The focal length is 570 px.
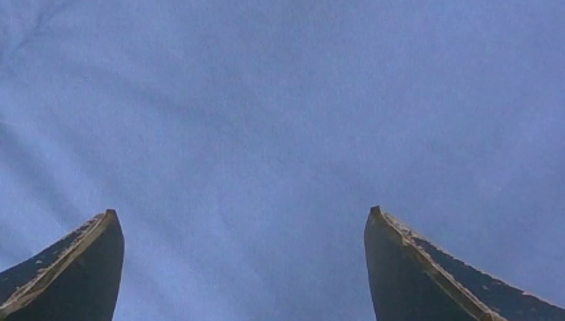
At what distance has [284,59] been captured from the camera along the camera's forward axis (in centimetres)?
26.8

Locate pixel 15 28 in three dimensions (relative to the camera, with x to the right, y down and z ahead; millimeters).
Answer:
(-124, -61, 256)

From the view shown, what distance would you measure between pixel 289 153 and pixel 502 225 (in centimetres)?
10.5

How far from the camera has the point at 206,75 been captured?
263 millimetres

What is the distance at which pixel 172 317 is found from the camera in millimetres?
251

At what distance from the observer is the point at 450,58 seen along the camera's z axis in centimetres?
27.6

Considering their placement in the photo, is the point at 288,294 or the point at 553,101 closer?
the point at 288,294

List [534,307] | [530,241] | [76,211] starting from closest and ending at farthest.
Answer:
[534,307], [76,211], [530,241]

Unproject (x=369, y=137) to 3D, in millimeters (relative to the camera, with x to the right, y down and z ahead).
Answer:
(40, -11, 268)

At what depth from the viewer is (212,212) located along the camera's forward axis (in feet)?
0.844

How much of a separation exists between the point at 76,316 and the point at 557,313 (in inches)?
3.24

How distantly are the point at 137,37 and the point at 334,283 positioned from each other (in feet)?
0.477

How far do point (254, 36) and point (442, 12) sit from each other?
0.091 metres

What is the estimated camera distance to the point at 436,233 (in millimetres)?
267

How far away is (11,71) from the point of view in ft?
0.832

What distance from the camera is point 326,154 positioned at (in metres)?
0.265

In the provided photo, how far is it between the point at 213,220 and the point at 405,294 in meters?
0.154

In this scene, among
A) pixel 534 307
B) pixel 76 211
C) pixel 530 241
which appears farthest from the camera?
pixel 530 241

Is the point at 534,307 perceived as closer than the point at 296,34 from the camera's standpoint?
Yes

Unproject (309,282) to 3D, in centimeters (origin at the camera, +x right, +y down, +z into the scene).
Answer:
(1.2, 5.5, 25.9)

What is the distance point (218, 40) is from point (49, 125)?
0.287ft

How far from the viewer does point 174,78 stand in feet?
0.858

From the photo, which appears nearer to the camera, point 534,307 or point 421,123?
point 534,307
